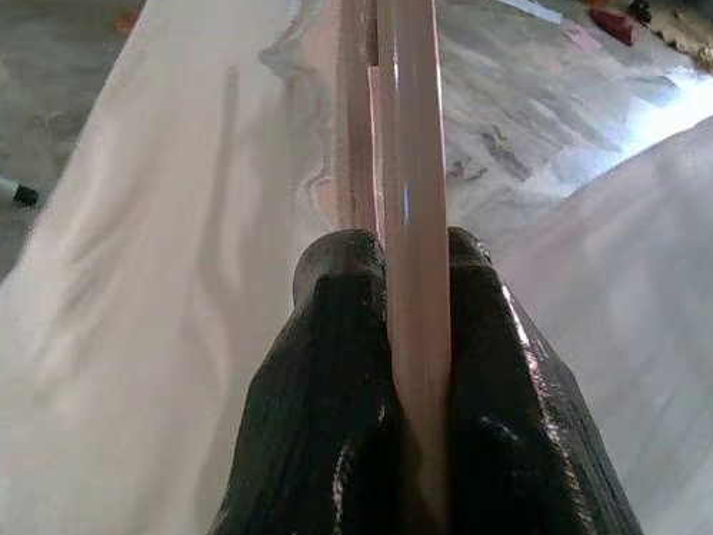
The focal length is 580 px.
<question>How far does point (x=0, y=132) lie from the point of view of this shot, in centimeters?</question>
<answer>102.8</answer>
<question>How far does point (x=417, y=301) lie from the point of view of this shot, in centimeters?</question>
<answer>6.1</answer>
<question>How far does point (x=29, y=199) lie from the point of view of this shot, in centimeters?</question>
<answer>95.1</answer>
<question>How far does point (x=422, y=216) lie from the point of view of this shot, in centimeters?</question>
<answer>6.2</answer>
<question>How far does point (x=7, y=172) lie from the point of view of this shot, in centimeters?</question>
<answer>98.7</answer>
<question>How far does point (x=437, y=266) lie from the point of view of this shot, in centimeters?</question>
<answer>6.1</answer>
